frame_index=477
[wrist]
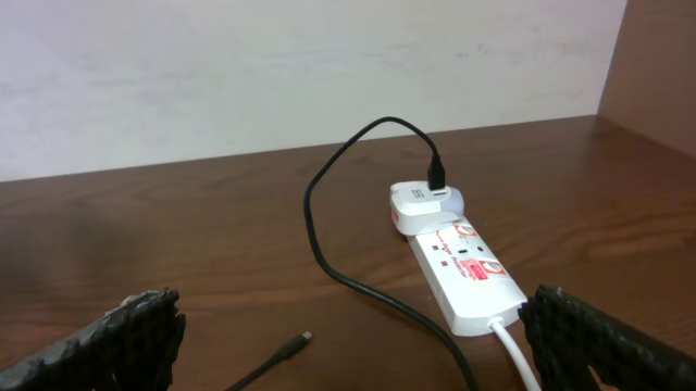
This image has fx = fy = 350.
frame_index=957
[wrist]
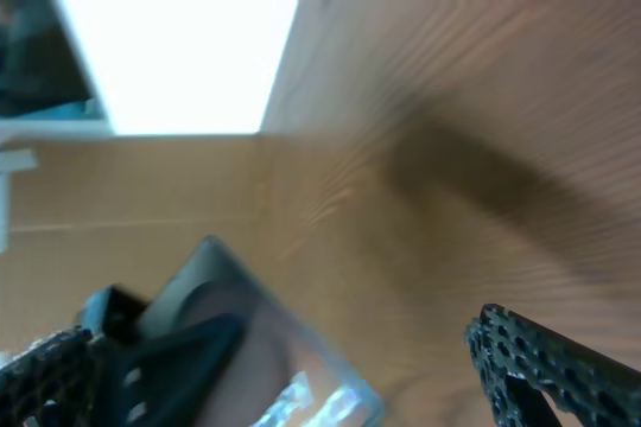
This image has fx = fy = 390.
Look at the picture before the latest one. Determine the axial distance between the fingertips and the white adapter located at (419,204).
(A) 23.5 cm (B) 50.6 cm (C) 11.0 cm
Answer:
(A) 23.5 cm
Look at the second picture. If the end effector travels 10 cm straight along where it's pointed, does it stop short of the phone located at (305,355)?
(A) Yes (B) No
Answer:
(B) No
